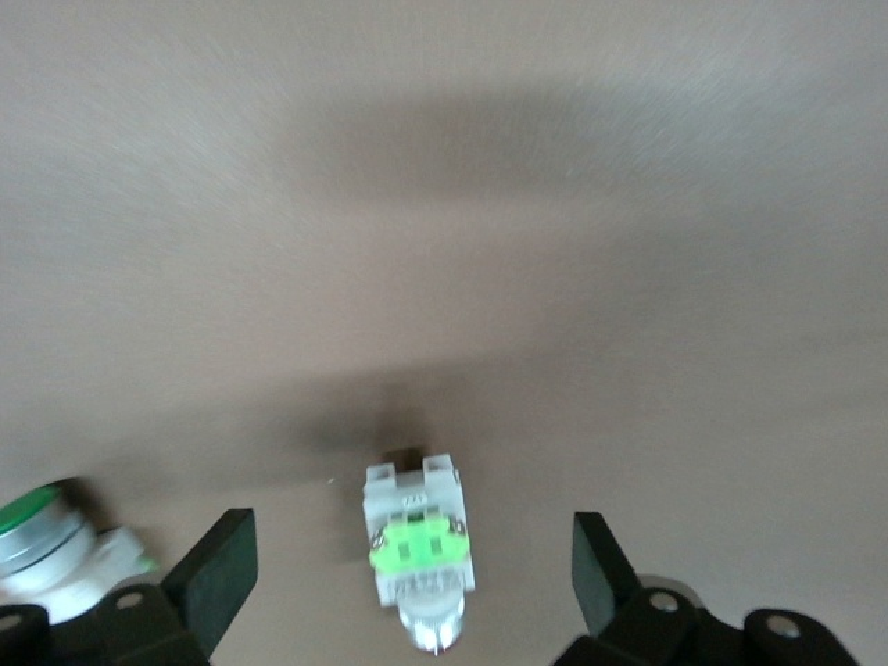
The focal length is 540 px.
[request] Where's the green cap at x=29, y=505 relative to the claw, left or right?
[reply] left
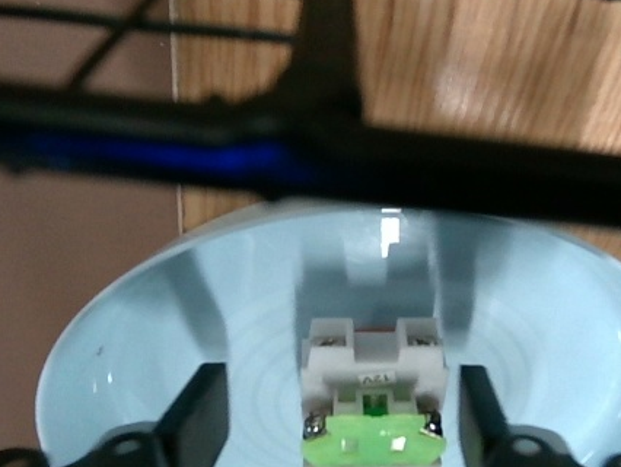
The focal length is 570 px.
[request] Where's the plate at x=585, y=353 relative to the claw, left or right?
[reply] right
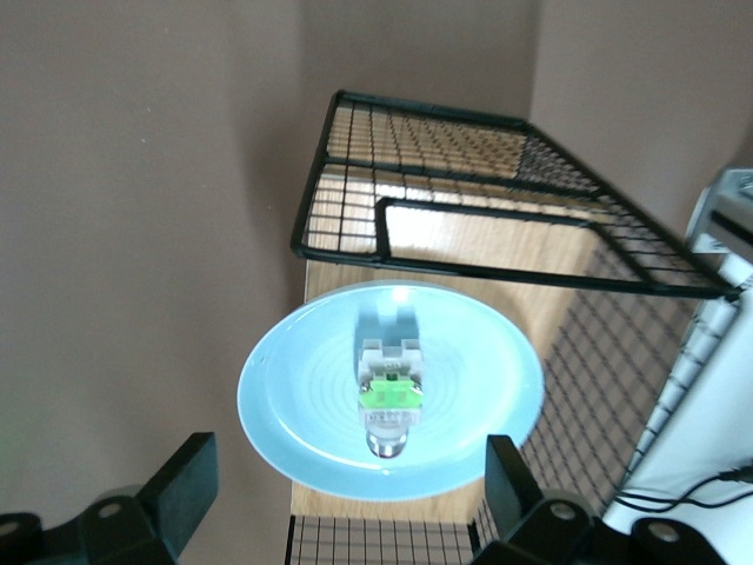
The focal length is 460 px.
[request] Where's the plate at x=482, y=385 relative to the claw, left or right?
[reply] right
